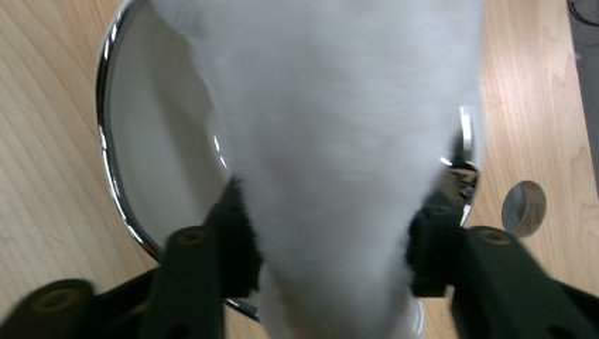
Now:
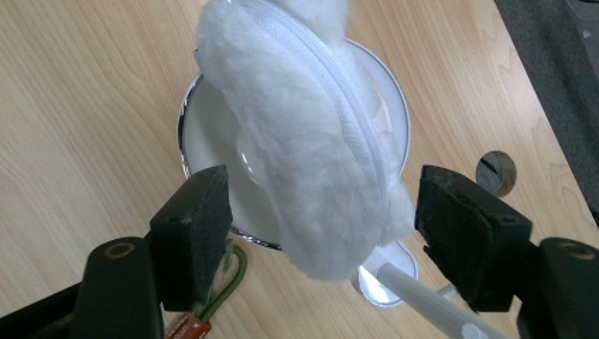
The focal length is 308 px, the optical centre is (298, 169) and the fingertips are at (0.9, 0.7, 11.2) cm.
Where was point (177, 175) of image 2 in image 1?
[101, 167]
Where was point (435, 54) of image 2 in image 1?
[486, 50]
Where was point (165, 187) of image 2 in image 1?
[82, 180]
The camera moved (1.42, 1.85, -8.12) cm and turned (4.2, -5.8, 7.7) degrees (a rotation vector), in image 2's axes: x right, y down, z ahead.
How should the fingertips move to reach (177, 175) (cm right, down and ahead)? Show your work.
Match in image 1: (101, 167)
Lens distortion: small
Without the rotation = (101, 167) rotated by (-4.2, 5.8, -7.7) degrees = (144, 212)
Disparity in y = 212 − 175 = 37 px
Pixels from centre = 212 − 169 = 43 px
Depth = (focal length × move down − pixels from centre × move ahead) ÷ disparity = (308 × 1.85 − 43 × (-8.12)) ÷ 37 = (569.8 − (-349.16)) ÷ 37 = 918.96 ÷ 37 = 24.8 cm
Right of the camera = (x − centre x) × depth ÷ focal length = (177 − 298) × 24.8 ÷ 308 = -9.7 cm
Down from the camera = (y − centre y) × depth ÷ focal length = (175 − 169) × 24.8 ÷ 308 = 0.5 cm
Offset = (right, down, depth) − fingertips = (-9.7, 0.5, 24.8) − (0.9, 0.7, 11.2) = (-10.6, -0.2, 13.6) cm
Between the fingers? no
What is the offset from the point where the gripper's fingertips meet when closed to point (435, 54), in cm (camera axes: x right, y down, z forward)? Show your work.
Match in image 1: (486, 50)
Lens distortion: small
Without the rotation = (486, 50) rotated by (-4.2, 5.8, -7.7) degrees = (508, 41)
Disparity in x = 508 − 435 = 73 px
Pixels from centre = 508 − 298 = 210 px
Depth = (focal length × move right − pixels from centre × move ahead) ÷ disparity = (308 × 1.42 − 210 × (-8.12)) ÷ 73 = (437.36 − (-1705.2)) ÷ 73 = 2142.56 ÷ 73 = 29.4 cm
Right of the camera = (x − centre x) × depth ÷ focal length = (435 − 298) × 29.4 ÷ 308 = 13.1 cm
Down from the camera = (y − centre y) × depth ÷ focal length = (54 − 169) × 29.4 ÷ 308 = -11.0 cm
Offset = (right, down, depth) − fingertips = (13.1, -11.0, 29.4) − (0.9, 0.7, 11.2) = (12.2, -11.7, 18.2) cm
Between the fingers? no
